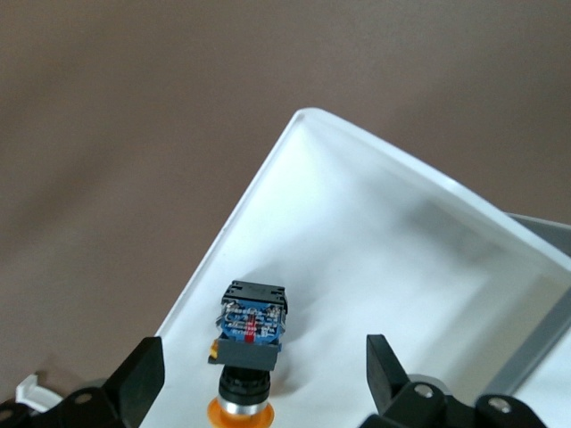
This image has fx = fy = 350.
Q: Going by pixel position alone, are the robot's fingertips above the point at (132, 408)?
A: yes
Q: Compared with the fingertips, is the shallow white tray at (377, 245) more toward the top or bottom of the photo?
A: top
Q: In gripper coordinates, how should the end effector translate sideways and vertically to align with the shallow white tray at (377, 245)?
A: 66 millimeters to the right, then 36 millimeters up
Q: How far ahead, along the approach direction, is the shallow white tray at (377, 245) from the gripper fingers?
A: 49 millimeters
